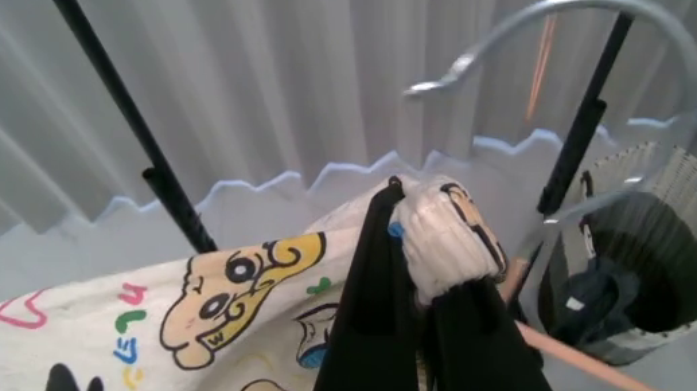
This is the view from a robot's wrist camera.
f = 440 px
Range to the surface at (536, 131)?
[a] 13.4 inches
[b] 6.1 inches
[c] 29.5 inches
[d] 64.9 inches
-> d
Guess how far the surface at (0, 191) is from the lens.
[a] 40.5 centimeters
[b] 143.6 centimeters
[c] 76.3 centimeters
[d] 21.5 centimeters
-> b
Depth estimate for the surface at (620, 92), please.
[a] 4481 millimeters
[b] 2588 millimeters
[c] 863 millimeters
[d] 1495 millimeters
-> d
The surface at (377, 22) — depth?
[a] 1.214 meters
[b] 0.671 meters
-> a
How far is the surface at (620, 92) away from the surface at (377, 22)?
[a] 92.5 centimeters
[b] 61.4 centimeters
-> a
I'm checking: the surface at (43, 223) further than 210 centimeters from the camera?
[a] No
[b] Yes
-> a
